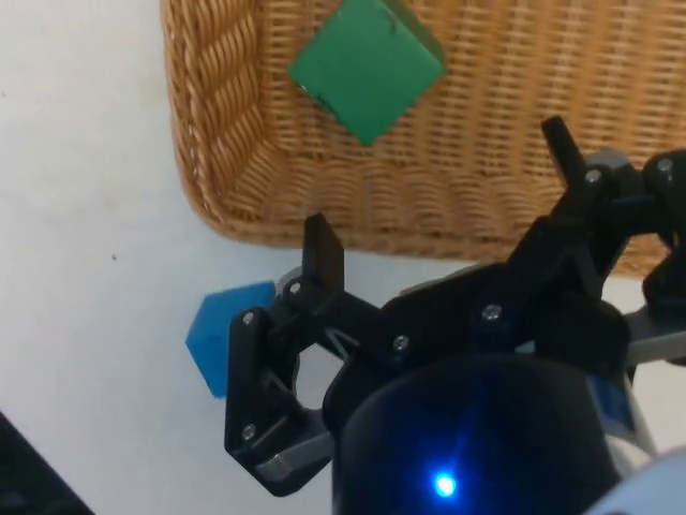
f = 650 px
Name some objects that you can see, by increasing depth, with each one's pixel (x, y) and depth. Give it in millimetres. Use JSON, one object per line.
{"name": "green cube", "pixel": [371, 60], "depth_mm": 276}
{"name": "brown wicker basket", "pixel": [466, 171], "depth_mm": 357}
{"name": "blue block", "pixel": [208, 336], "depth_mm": 388}

